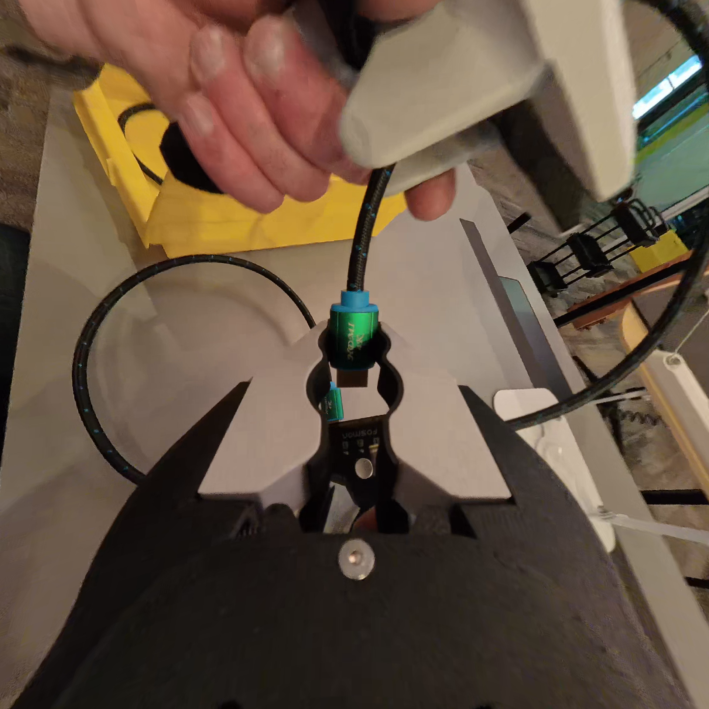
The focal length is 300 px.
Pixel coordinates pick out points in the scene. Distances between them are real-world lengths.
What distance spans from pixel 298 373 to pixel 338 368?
2.9 centimetres

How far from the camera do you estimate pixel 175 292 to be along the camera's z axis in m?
0.250

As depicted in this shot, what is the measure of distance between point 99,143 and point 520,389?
537 mm

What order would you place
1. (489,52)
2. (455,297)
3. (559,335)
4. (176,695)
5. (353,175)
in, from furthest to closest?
(559,335) > (455,297) > (353,175) > (489,52) > (176,695)

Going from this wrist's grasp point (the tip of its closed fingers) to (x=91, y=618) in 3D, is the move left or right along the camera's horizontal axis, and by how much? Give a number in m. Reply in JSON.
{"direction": "left", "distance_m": 0.041}

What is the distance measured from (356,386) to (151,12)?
152 millimetres

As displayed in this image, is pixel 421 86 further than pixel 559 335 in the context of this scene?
No

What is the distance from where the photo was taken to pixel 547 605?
45mm

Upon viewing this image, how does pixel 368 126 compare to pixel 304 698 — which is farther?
pixel 368 126

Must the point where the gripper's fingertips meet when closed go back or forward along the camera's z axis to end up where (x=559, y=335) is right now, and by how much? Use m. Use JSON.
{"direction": "forward", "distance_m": 0.445}

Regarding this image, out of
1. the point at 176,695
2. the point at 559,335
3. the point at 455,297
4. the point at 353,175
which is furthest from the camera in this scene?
the point at 559,335

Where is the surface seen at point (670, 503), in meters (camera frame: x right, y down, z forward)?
(1.562, 0.739, 1.472)

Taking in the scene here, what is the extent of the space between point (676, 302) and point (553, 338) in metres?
0.539

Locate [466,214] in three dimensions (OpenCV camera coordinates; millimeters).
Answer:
(229, -285, 607)

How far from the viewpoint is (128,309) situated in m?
0.227

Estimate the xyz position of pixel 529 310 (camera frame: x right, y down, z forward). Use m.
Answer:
(0.341, -0.087, 0.580)

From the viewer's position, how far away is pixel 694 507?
224.7 centimetres

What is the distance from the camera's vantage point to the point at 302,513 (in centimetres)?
23.0

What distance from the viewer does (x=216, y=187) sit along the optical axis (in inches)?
5.21

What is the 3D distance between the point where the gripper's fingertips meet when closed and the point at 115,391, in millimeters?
176

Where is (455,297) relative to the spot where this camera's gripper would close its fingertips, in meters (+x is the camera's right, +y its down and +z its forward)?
(0.157, -0.075, 0.312)

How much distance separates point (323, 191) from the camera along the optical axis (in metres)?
0.131

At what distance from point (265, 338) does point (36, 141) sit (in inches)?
50.41

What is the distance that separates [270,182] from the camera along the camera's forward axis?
0.412 feet

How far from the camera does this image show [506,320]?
20.27 inches

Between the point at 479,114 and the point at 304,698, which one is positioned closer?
the point at 304,698

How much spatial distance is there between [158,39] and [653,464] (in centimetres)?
322.2
